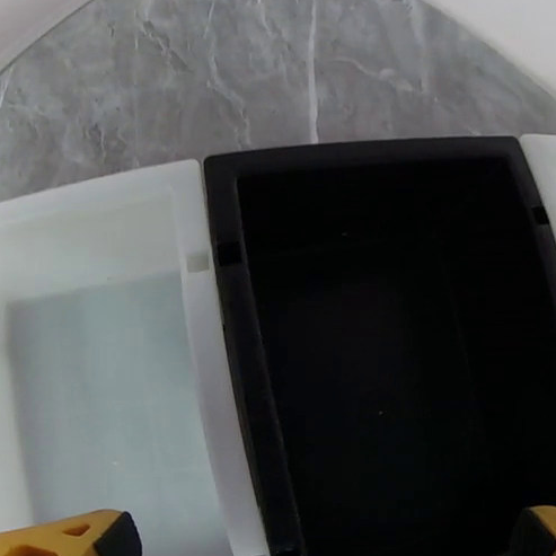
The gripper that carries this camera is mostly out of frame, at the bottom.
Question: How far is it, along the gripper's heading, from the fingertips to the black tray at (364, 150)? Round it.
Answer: 4 in

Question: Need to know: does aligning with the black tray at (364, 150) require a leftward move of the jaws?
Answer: no

